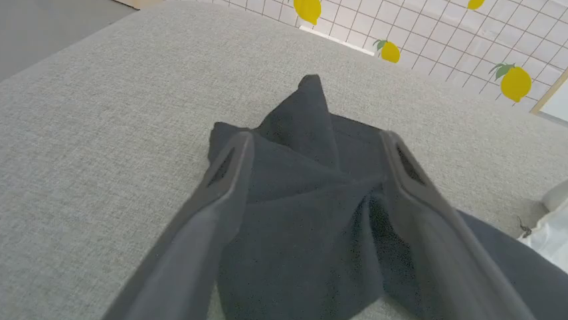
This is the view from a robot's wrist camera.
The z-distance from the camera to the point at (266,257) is 17.5 centimeters.
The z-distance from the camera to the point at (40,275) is 15.4 centimeters.
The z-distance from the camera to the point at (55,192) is 18.2 centimeters.
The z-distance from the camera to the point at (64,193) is 18.3 centimeters.
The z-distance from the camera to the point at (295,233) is 18.4 centimeters.
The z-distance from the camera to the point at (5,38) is 79.9 centimeters.
